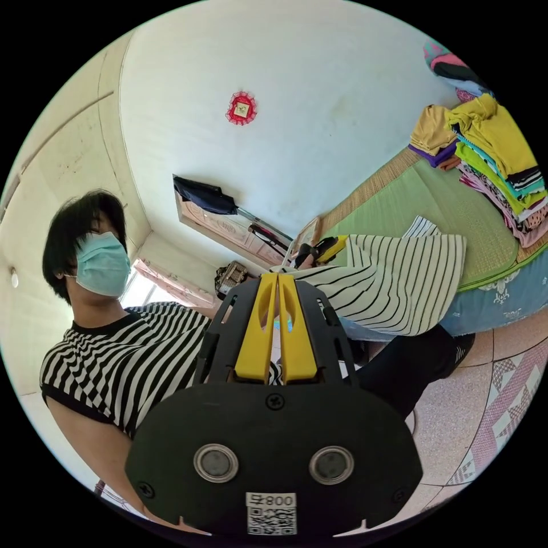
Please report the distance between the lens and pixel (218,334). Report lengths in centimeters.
around 7.3 cm
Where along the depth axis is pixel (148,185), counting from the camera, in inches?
around 75.2 in
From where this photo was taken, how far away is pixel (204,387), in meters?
around 0.047 m
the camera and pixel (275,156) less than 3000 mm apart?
yes
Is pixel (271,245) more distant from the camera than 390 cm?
no
